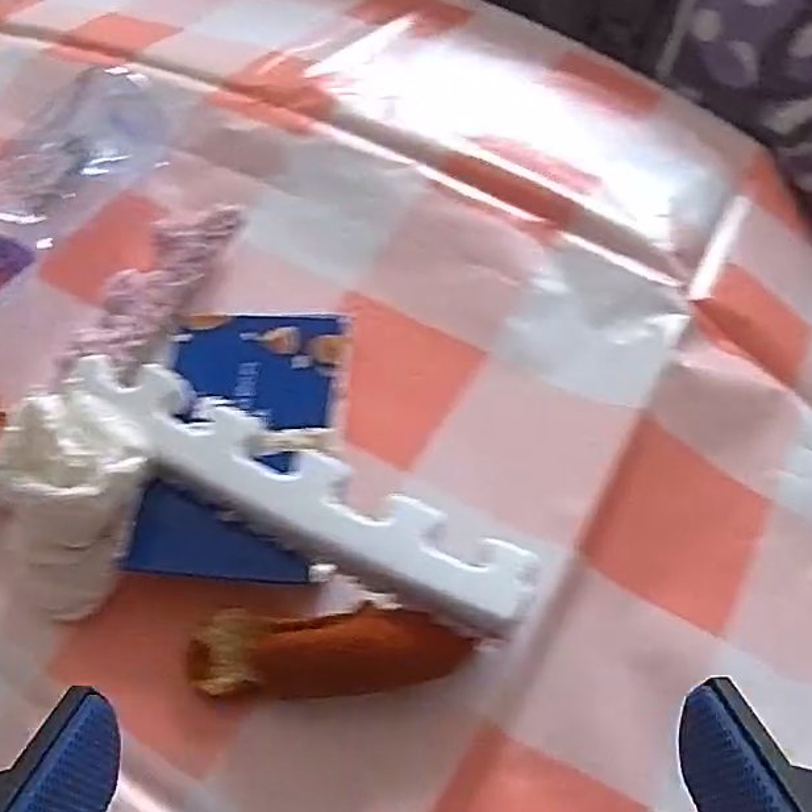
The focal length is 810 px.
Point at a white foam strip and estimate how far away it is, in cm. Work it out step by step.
Location: (390, 546)
Edges: (275, 537), (318, 452)
Apparent span = √((318 - 275)² + (537 - 452)²) = 95 px
Real span ≈ 2.7 cm
Depth = focal length × real span / apparent span = 810 × 2.7 / 95 = 23.0 cm
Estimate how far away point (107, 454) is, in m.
0.204
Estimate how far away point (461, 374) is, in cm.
27.3
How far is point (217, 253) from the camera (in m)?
0.284
